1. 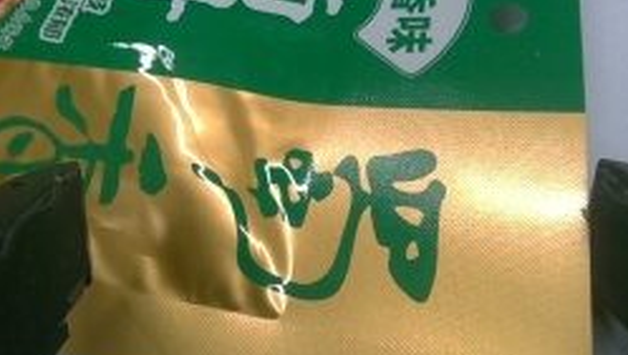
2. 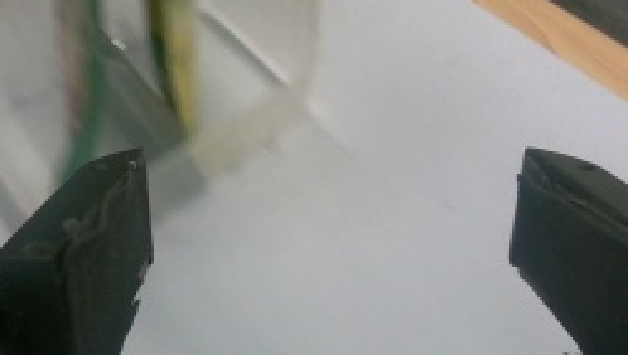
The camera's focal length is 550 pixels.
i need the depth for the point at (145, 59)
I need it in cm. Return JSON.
{"estimate_cm": 34.0}
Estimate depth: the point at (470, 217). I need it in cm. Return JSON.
{"estimate_cm": 28.6}
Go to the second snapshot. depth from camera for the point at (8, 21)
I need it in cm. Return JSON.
{"estimate_cm": 29.1}
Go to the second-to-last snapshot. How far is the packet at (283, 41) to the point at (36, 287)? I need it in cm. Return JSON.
{"estimate_cm": 7.3}
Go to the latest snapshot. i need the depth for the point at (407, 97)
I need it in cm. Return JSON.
{"estimate_cm": 32.8}
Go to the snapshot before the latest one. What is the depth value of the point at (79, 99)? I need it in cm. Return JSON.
{"estimate_cm": 11.6}
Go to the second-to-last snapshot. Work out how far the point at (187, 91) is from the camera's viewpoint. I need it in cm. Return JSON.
{"estimate_cm": 11.6}
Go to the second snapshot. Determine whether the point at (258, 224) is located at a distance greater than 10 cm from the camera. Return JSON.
{"estimate": true}
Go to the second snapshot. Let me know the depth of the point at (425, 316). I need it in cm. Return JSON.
{"estimate_cm": 25.9}
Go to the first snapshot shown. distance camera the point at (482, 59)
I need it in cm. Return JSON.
{"estimate_cm": 11.5}
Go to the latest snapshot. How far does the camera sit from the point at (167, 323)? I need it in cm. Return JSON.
{"estimate_cm": 25.5}
